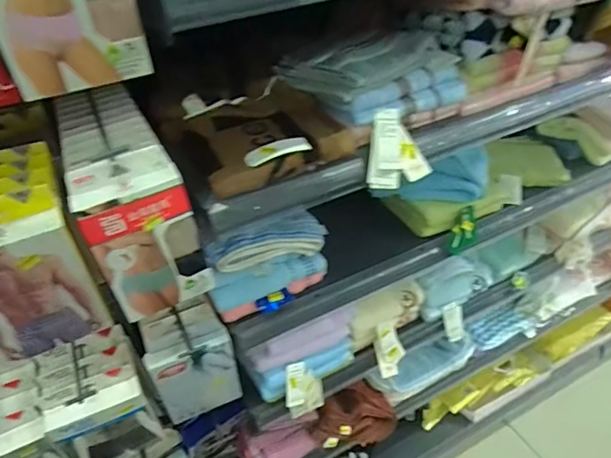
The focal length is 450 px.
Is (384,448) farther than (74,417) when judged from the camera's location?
Yes

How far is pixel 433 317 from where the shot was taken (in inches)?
39.60

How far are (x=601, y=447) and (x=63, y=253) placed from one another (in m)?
2.026

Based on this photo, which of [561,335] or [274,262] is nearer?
[274,262]

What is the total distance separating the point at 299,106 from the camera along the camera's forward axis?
0.624 m

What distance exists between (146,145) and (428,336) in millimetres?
780

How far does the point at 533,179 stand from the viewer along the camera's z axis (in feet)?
3.094

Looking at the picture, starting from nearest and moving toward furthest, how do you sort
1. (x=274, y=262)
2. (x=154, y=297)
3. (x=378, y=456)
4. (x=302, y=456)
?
(x=154, y=297) < (x=274, y=262) < (x=302, y=456) < (x=378, y=456)

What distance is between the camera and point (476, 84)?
0.648 meters

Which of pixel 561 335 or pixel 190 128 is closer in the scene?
pixel 190 128

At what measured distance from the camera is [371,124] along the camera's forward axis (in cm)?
59.6

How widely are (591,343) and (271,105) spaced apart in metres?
1.567

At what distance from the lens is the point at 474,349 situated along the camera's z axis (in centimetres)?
124.1

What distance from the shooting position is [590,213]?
3.530ft

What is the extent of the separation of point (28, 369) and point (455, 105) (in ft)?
2.462

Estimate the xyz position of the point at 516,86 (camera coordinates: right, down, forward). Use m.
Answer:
(0.311, -0.210, 0.686)

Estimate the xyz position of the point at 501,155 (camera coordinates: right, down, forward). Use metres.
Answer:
(0.437, -0.165, 1.034)

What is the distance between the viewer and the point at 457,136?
711 millimetres

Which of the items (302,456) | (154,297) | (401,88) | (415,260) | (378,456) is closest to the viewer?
(154,297)

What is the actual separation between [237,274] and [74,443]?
1.134 ft

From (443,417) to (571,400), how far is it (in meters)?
0.693

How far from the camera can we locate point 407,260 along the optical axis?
2.646 ft

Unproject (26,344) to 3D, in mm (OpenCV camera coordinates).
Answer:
(-332, 138, 514)
